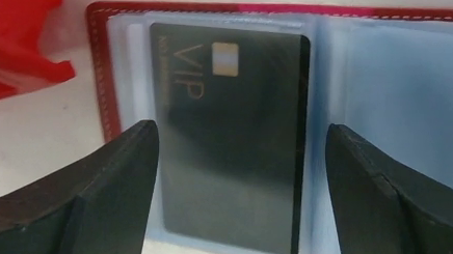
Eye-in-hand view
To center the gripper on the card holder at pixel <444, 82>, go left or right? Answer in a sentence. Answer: For the card holder at pixel <444, 82>, it's right.
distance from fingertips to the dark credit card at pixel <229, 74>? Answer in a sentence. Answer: The gap is 0.8 inches.
